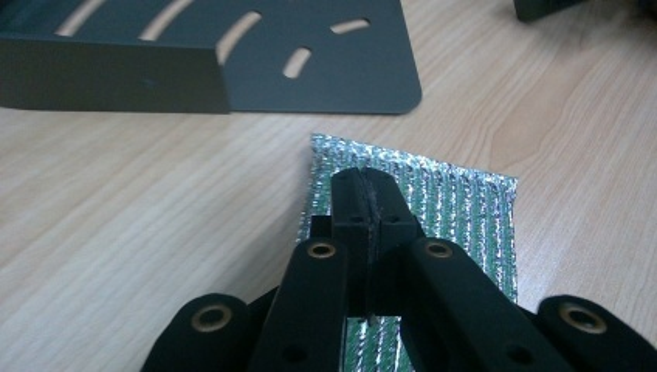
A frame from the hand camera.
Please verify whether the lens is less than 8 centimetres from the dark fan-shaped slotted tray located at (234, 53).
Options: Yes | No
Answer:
No
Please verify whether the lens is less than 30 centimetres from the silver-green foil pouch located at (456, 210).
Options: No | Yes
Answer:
Yes
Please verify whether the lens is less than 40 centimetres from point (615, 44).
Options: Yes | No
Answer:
Yes
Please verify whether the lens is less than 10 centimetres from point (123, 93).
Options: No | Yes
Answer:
No
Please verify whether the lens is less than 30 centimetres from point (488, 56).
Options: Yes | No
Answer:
Yes
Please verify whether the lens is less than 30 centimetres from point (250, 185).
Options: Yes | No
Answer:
Yes
